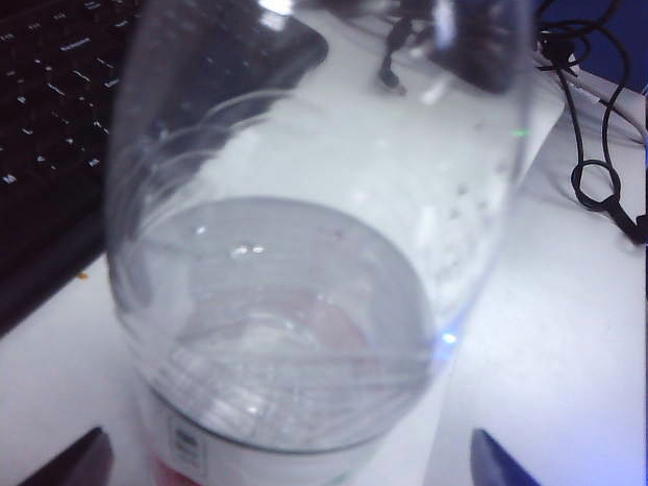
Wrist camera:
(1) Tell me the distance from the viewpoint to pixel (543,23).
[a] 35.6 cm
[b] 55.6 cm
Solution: b
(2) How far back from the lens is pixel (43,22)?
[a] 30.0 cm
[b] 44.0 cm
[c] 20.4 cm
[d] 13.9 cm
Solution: a
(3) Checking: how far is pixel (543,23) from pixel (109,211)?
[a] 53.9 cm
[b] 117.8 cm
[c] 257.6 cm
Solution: a
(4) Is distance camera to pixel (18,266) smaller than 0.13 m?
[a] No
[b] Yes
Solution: a
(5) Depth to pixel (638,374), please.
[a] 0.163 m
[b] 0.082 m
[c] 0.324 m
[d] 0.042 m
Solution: c
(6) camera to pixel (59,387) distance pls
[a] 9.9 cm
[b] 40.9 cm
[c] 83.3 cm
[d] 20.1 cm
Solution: d
